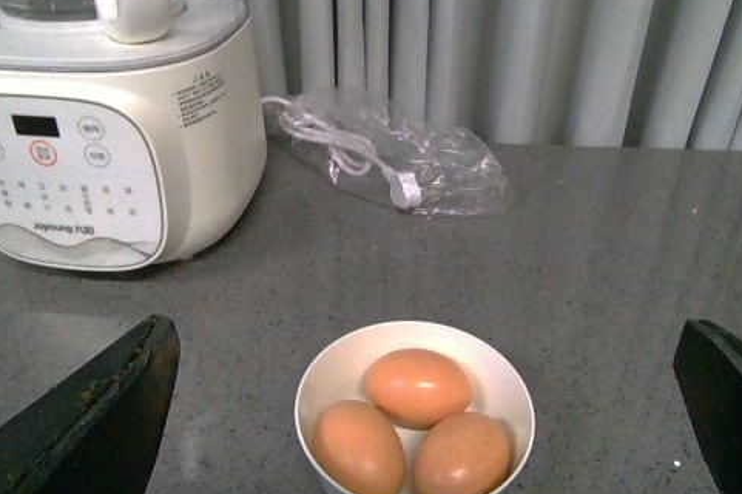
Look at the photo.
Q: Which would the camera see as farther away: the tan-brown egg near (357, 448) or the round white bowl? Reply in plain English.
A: Of the tan-brown egg near (357, 448) and the round white bowl, the one sitting further away is the round white bowl.
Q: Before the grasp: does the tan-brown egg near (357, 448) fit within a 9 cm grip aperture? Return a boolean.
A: true
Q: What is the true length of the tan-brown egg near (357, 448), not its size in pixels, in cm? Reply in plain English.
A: The real-world length of the tan-brown egg near (357, 448) comes to approximately 5.3 cm.
